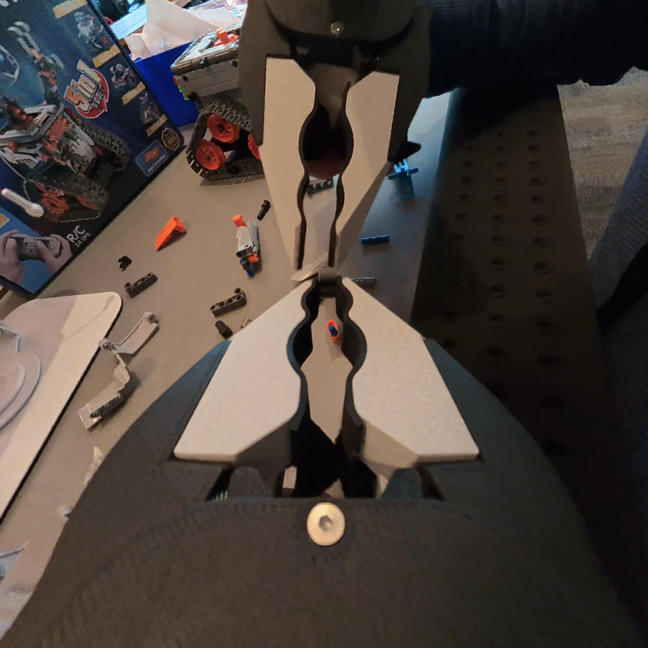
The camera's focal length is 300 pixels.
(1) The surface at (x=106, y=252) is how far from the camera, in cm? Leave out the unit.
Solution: 37.7
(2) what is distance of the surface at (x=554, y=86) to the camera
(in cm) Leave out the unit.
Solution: 27.7
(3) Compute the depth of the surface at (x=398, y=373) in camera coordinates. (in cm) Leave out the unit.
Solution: 8.3
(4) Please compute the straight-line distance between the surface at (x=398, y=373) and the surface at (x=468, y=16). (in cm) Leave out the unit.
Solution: 28.6
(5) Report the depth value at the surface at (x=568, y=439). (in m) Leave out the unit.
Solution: 0.135
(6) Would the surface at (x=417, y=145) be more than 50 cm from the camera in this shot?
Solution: No
